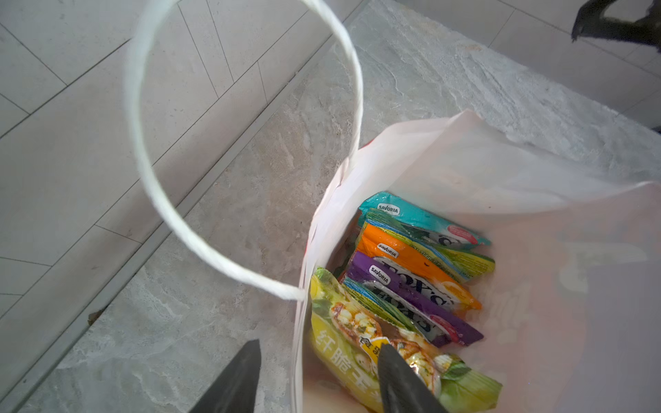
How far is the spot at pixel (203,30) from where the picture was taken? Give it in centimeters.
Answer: 29.3 centimeters
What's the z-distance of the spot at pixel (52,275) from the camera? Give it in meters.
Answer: 0.281 meters
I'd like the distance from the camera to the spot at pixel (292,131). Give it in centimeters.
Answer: 43.2 centimeters
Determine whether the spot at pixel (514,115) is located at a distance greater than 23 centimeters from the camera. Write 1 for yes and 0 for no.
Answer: 1
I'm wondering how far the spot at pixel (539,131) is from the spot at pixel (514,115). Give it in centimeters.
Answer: 5.9 centimeters
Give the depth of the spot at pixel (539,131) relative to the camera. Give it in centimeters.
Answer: 48.2 centimeters
